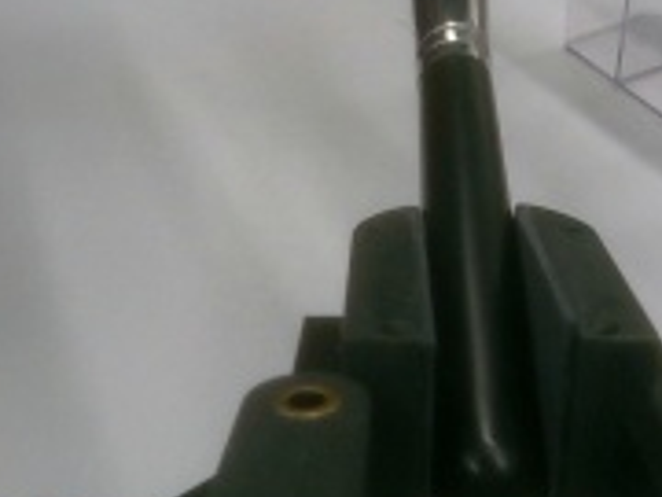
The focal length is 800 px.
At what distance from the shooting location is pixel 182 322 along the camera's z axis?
267 millimetres

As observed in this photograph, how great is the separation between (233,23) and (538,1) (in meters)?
0.16

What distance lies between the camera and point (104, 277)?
28.6 centimetres

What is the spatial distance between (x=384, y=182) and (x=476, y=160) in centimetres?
20.7

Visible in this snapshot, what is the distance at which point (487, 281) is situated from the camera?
8.8cm

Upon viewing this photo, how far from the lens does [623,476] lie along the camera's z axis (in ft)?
0.23

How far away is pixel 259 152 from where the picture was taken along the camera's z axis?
331mm

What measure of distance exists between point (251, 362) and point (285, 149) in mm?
110

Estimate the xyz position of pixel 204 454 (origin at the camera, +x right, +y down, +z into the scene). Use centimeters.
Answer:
(-3.5, 5.8, 23.0)

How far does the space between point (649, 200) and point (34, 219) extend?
9.08 inches

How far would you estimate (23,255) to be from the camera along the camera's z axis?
0.30 meters

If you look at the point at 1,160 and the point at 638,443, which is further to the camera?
the point at 1,160

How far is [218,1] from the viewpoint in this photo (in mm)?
435

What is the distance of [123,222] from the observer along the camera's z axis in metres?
0.31

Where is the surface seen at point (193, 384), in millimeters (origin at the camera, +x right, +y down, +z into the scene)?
(-41, 41, 248)

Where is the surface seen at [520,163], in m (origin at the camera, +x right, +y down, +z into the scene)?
(0.075, -0.033, 0.308)

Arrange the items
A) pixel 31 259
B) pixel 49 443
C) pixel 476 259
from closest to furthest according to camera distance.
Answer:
pixel 476 259 < pixel 49 443 < pixel 31 259

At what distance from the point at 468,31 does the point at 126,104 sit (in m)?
0.27

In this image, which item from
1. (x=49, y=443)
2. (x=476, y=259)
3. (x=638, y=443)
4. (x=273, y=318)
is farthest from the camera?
(x=273, y=318)

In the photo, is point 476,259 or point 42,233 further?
point 42,233

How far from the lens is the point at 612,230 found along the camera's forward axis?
275 millimetres

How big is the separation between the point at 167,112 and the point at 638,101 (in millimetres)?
205
